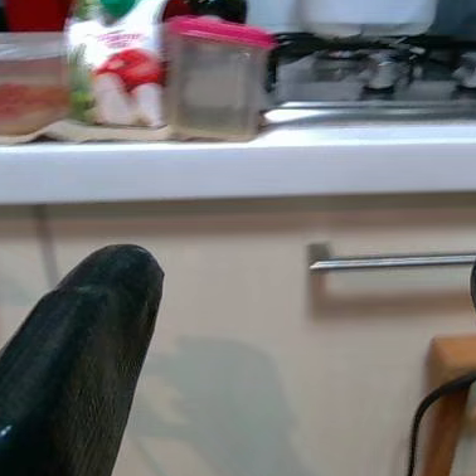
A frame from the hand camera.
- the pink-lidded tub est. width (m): 0.063
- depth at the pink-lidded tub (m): 0.309
